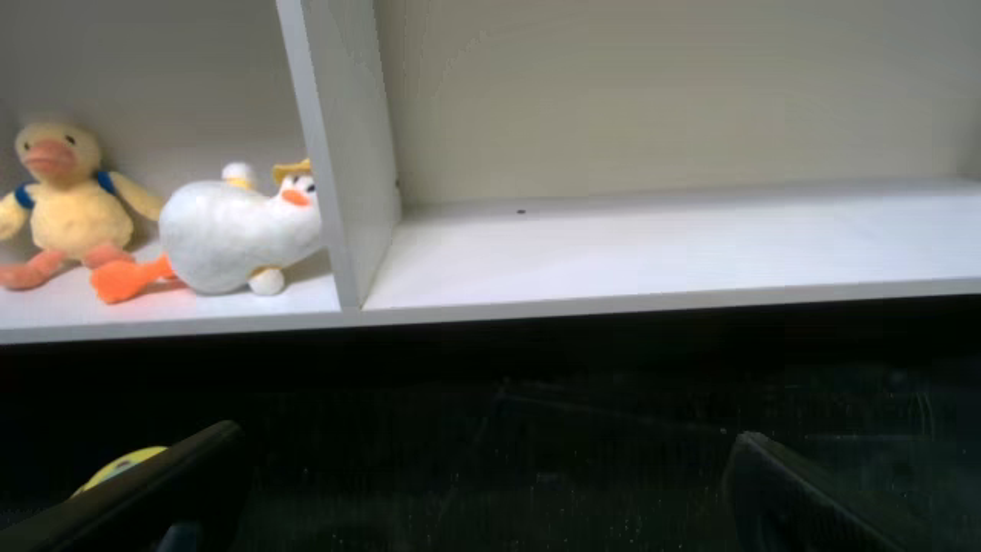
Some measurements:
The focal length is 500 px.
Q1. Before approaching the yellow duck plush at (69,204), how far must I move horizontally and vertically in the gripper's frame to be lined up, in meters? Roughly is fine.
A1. Left: 0.33 meters / down: 0.06 meters

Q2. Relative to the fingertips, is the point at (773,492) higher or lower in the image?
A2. Lower

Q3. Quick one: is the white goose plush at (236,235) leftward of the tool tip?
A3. Yep

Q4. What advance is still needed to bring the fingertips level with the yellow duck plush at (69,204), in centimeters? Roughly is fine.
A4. About 29 centimeters

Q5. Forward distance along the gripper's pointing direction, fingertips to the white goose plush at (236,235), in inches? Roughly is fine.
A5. About 9 inches

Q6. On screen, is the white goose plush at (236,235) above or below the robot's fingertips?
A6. Above

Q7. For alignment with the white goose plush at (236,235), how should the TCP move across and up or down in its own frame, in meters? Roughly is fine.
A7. Left: 0.16 meters / down: 0.05 meters

